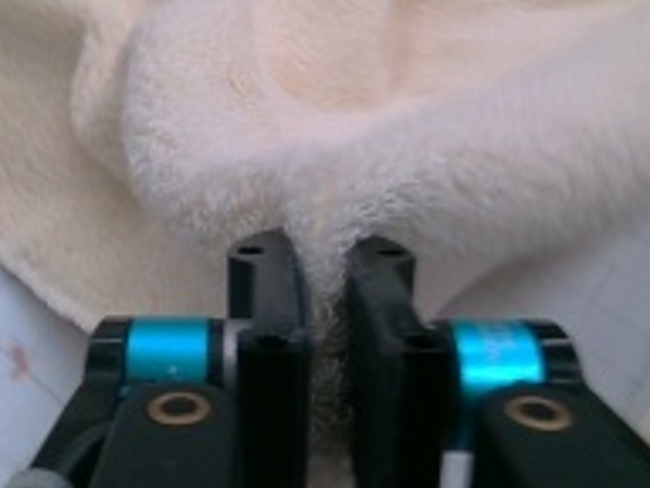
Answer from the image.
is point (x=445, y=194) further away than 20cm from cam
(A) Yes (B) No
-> B
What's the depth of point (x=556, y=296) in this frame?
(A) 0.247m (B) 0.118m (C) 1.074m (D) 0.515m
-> A
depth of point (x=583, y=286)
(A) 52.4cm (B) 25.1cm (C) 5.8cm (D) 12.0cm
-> B
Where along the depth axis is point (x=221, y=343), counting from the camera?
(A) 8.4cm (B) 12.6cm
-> A
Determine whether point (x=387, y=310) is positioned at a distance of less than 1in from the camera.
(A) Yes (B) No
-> B
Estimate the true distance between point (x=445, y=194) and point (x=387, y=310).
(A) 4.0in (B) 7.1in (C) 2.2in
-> C
